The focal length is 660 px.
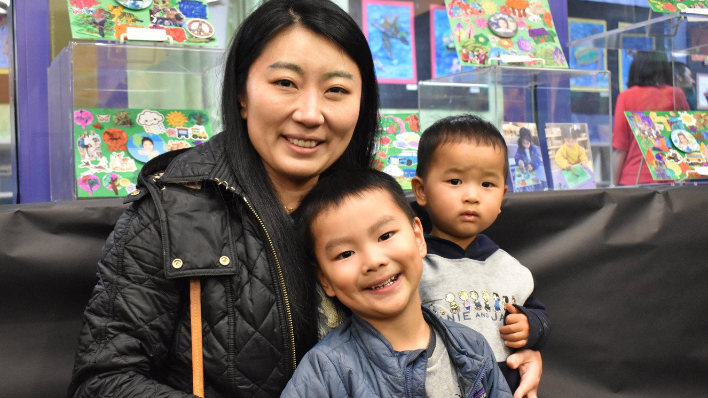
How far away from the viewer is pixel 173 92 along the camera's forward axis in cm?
248

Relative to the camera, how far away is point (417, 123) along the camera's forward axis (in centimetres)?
298

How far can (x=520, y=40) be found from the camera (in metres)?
3.05

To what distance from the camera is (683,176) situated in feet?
9.63

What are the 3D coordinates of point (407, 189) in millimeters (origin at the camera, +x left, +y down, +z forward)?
(-219, -41, 2718)

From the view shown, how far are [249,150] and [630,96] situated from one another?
2.83 metres

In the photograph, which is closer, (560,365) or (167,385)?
(167,385)

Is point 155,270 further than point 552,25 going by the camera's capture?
No

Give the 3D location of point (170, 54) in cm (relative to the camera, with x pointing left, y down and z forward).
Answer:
(67, -53, 240)

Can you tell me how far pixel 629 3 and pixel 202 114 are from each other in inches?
151

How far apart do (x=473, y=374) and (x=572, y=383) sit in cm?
104

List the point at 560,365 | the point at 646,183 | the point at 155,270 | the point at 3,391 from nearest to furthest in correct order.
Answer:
the point at 155,270 < the point at 3,391 < the point at 560,365 < the point at 646,183

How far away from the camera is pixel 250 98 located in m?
1.55

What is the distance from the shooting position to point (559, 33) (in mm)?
3533

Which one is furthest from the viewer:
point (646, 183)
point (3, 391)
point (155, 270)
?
point (646, 183)

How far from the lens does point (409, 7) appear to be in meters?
3.82

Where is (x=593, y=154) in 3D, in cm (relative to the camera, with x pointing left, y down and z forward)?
(-114, -21, 314)

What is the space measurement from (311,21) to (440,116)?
173 cm

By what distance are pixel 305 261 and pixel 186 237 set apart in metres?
0.28

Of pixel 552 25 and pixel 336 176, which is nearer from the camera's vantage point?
pixel 336 176

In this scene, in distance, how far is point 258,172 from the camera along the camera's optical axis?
155 cm

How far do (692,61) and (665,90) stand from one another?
48cm

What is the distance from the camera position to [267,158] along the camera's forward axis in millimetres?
1574
